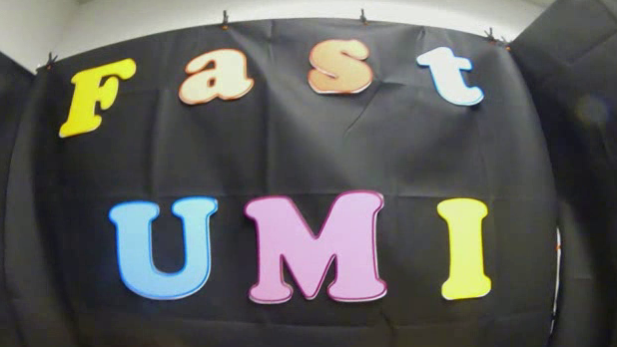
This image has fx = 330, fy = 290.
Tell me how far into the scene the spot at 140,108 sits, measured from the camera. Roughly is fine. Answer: 92 cm
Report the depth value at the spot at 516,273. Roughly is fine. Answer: 76 cm
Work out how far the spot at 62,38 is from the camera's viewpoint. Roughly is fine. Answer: 112 cm
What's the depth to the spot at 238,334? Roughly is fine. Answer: 71 cm
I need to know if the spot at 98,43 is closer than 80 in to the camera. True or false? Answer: true
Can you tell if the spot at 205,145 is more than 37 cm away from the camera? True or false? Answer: true
